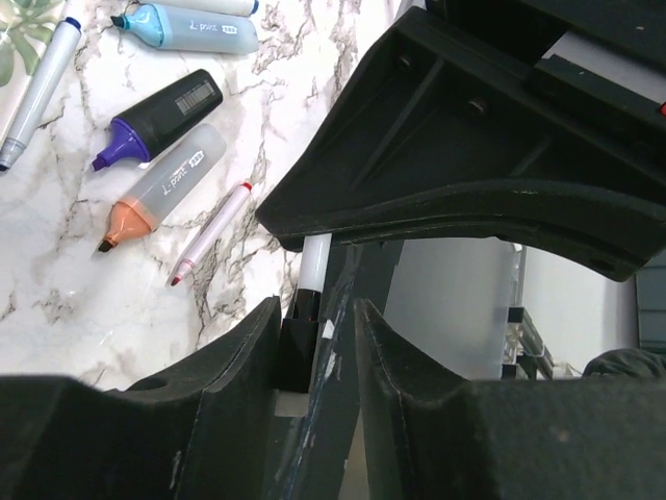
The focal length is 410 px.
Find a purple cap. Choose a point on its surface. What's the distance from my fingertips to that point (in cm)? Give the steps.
Where the fingertips would meet: pixel (318, 306), depth ≈ 14.9 cm
Purple cap: pixel (126, 145), depth ≈ 21.1 cm
Forward = object depth − fingertip depth = 21.1 − 14.9 = 6.2 cm
Right of the fingertips ≈ -10.3 cm
Down from the fingertips ≈ -7.6 cm
Straight-line distance = √(forward² + right² + down²) = √(6.2² + (-10.3)² + (-7.6)²) = 14.2 cm
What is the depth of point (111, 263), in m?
0.214
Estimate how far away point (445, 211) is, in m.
0.125
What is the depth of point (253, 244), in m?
0.292
